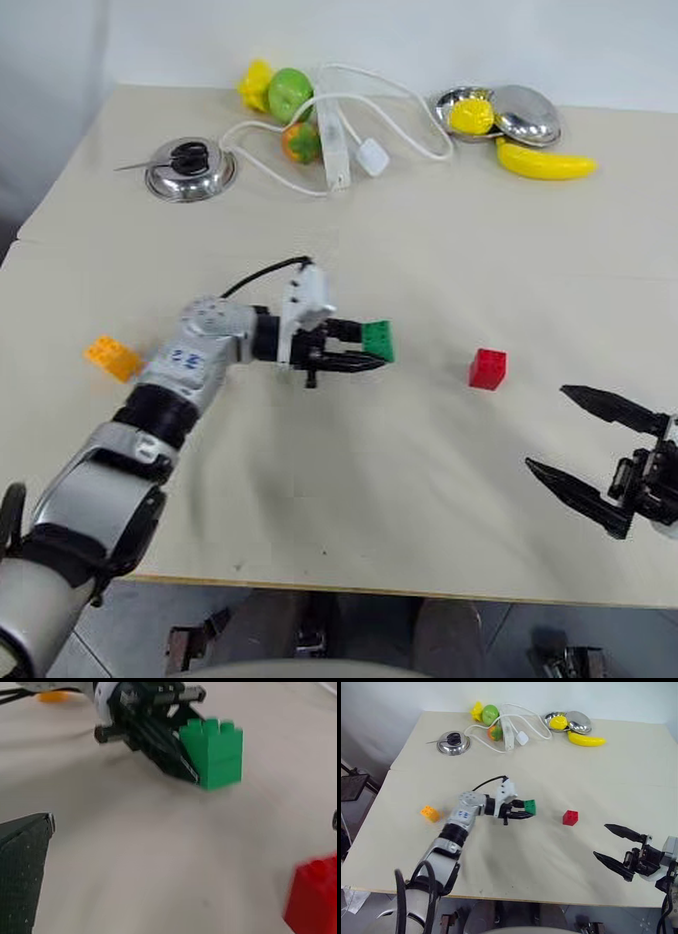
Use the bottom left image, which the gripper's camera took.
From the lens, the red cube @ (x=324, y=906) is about 0.194 m away.
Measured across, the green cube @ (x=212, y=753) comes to 0.044 m.
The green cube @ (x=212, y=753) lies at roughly 0.311 m from the camera.
